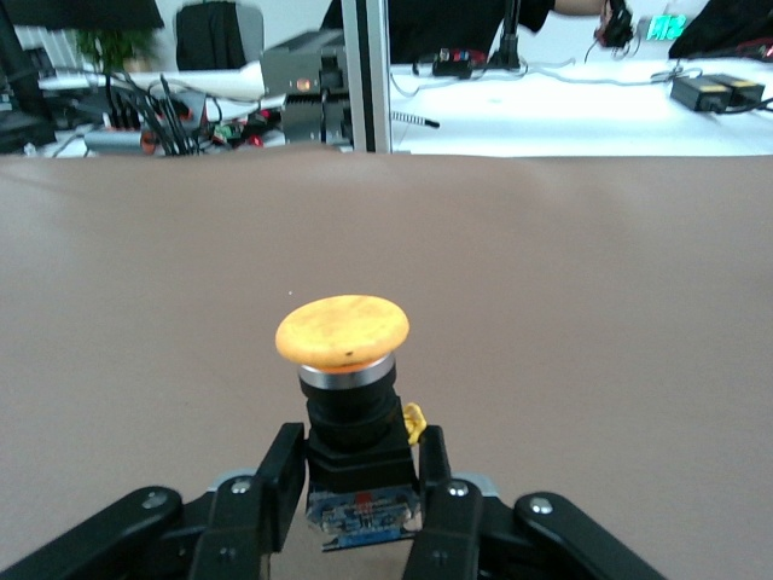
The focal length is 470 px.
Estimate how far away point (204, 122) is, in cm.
64.8
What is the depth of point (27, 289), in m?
0.348
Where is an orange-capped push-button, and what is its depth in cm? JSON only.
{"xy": [336, 332], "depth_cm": 12.4}
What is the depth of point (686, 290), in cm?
30.7
